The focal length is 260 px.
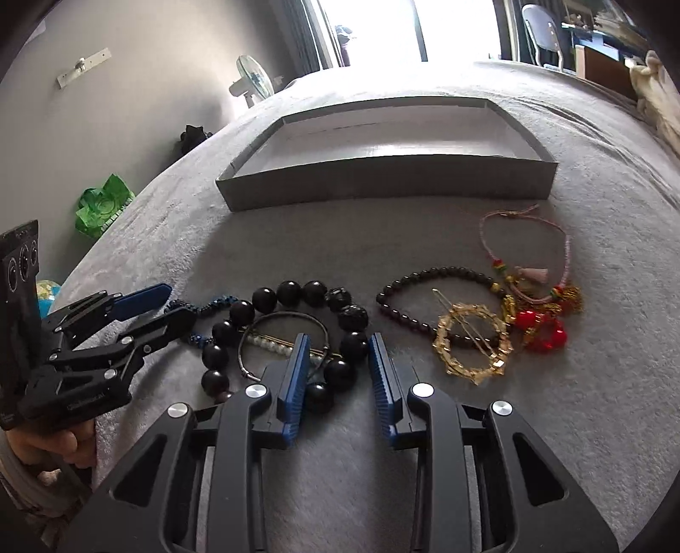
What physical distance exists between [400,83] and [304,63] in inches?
82.23

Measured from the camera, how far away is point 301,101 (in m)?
0.520

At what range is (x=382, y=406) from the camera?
7.7 centimetres

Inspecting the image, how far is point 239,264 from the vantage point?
182 mm

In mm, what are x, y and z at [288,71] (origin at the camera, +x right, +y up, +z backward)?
(-468, 2027, -1926)

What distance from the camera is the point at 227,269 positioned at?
182 millimetres

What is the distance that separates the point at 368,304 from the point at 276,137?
29.0cm

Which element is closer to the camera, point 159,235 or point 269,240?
point 269,240

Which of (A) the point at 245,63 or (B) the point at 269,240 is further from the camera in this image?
(A) the point at 245,63

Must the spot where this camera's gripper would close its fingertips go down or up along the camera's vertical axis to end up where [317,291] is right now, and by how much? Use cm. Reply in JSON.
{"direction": "up", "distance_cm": 3.0}

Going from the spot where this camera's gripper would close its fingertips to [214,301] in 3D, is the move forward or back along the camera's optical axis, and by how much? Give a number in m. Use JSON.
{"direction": "forward", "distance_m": 0.030}

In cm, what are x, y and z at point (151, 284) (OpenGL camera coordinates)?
(-16.9, -0.5, -19.6)

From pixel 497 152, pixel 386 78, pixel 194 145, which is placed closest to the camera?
pixel 497 152

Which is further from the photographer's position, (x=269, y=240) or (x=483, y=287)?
(x=269, y=240)

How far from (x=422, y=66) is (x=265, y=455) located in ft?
3.331

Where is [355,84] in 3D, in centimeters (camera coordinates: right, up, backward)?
(4.9, 50.6, -54.2)

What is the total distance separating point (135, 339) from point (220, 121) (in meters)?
1.886

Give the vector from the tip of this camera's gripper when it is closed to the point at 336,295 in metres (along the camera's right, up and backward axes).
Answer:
(-0.001, 0.028, -0.004)

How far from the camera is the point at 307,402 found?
0.100 meters

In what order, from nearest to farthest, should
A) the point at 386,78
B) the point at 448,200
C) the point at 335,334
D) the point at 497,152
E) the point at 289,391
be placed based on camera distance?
the point at 289,391, the point at 335,334, the point at 448,200, the point at 497,152, the point at 386,78

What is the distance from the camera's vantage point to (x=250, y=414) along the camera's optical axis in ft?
0.211

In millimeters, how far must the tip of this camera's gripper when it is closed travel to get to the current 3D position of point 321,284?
37

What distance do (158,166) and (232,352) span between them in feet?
5.187

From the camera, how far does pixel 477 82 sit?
1.393 feet

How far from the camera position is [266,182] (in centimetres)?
20.1

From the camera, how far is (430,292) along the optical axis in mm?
134

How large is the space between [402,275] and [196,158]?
478 millimetres
